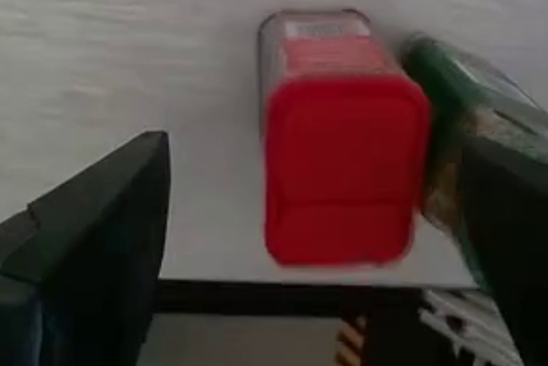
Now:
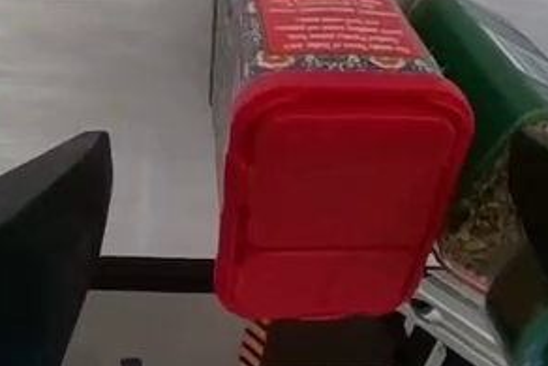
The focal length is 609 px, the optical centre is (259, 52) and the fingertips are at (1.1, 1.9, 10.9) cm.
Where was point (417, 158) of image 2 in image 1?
[393, 130]
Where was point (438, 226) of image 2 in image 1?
[418, 185]
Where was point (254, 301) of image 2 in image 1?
[293, 247]
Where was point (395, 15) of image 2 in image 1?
[379, 47]
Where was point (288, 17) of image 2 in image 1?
[303, 49]
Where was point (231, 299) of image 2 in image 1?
[276, 249]
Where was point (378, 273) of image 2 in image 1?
[379, 222]
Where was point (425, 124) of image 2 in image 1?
[395, 107]
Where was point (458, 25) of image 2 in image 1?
[434, 59]
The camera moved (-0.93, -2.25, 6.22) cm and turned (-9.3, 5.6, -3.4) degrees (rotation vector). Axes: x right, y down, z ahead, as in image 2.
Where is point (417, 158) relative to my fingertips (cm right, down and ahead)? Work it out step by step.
Same point in image 1: (393, 130)
Lens distortion: small
With the camera's turn undone = (393, 130) rotated by (9.3, -5.6, 3.4) degrees = (329, 36)
Shift in y = 36 - 158 = -122 px
Pixels from centre = 36 - 52 = -16 px
Depth = (focal length * move down - pixels from centre * move ahead) / shift = (609 * (-2.25) - (-16) * 6.22) / (-122) = (-1370.25 - (-99.52)) / (-122) = -1270.73 / (-122) = 10.4 cm
Right of the camera = (x - centre x) * depth / focal length = (417 - 259) * 10.4 / 609 = 2.7 cm
Down from the camera = (y - centre y) * depth / focal length = (158 - 52) * 10.4 / 609 = 1.8 cm
Offset = (right, down, depth) - fingertips = (2.7, 1.8, 10.4) - (1.1, 1.9, 10.9) = (1.6, -0.1, -0.5) cm
Between the fingers? yes
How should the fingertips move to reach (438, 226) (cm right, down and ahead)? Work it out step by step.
Same point in image 1: (418, 185)
Lens distortion: small
With the camera's turn undone = (418, 185) rotated by (9.3, -5.6, 3.4) degrees = (348, 90)
Shift in y = 90 - 226 = -136 px
Pixels from centre = 90 - 52 = 38 px
Depth = (focal length * move down - pixels from centre * move ahead) / shift = (609 * (-2.25) - 38 * 6.22) / (-136) = (-1370.25 - 236.36) / (-136) = -1606.61 / (-136) = 11.8 cm
Right of the camera = (x - centre x) * depth / focal length = (438 - 259) * 11.8 / 609 = 3.5 cm
Down from the camera = (y - centre y) * depth / focal length = (226 - 52) * 11.8 / 609 = 3.4 cm
Offset = (right, down, depth) - fingertips = (3.5, 3.4, 11.8) - (1.1, 1.9, 10.9) = (2.4, 1.5, 0.9) cm
Between the fingers? maybe
